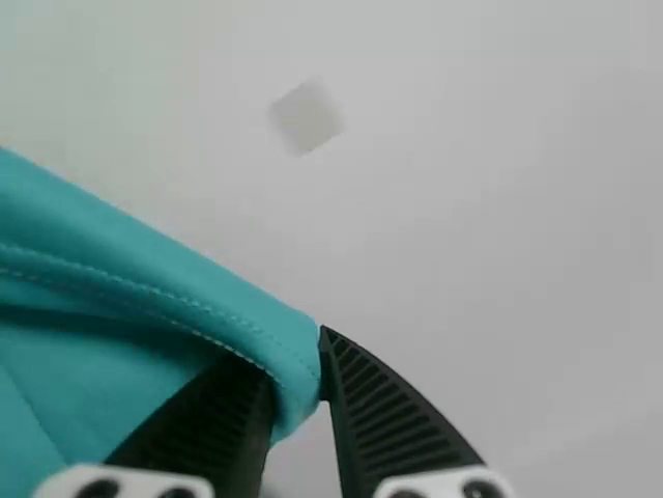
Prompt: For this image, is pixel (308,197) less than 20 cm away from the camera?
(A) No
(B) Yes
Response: A

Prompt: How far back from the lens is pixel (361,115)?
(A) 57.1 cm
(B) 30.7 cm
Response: B

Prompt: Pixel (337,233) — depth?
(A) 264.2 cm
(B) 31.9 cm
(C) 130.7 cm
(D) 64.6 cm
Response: B

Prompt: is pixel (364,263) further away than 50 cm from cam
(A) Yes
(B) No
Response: B

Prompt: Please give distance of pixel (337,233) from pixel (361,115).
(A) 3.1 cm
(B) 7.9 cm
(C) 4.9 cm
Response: B

